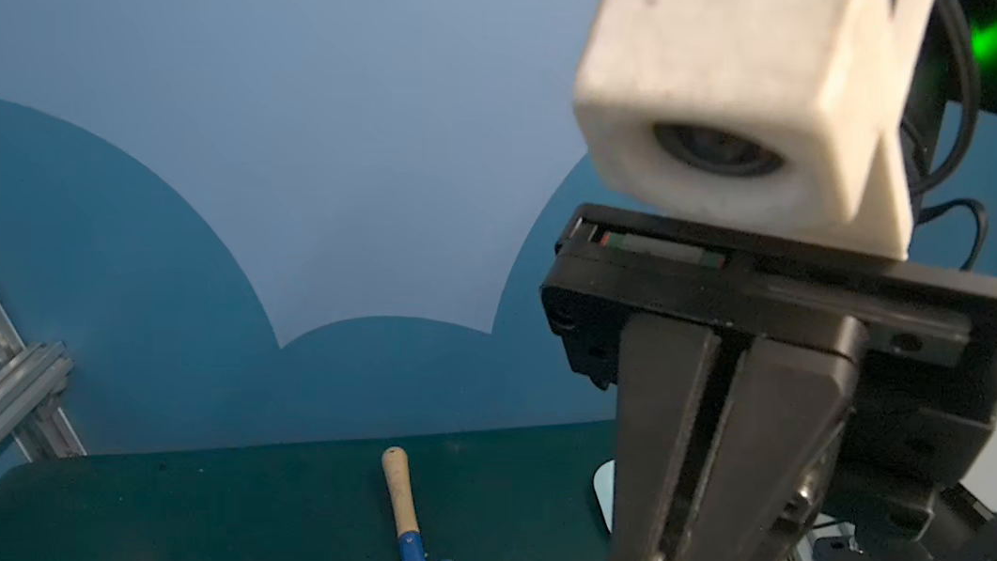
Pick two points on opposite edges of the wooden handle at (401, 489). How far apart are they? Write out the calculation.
Actual size ~ 7.7 cm
Opposite edges: (392, 447), (410, 531)
Size in pixels = sqrt((410 - 392)**2 + (531 - 447)**2) = 86 px
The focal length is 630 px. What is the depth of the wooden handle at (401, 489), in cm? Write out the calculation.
Depth = focal length * actual size / size in pixels = 630 * 7.7 / 86 = 56.4 cm
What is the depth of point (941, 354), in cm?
13.2
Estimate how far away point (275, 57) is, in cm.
49.3
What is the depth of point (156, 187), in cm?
53.6
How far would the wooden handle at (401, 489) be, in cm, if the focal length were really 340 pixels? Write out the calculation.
Depth = focal length * actual size / size in pixels = 340 * 7.7 / 86 = 30.4 cm
